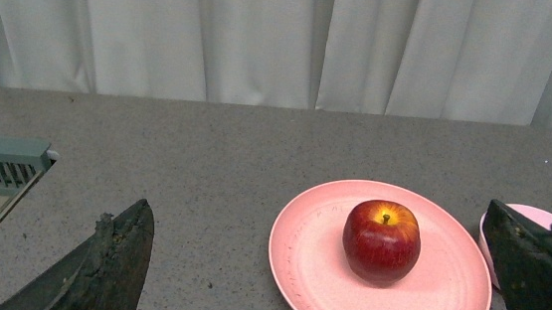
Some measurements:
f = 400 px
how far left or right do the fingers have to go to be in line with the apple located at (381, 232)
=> 3.5 in right.
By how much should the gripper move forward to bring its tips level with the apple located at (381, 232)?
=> About 8.0 in.
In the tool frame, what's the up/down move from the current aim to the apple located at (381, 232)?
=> 7.8 in down.
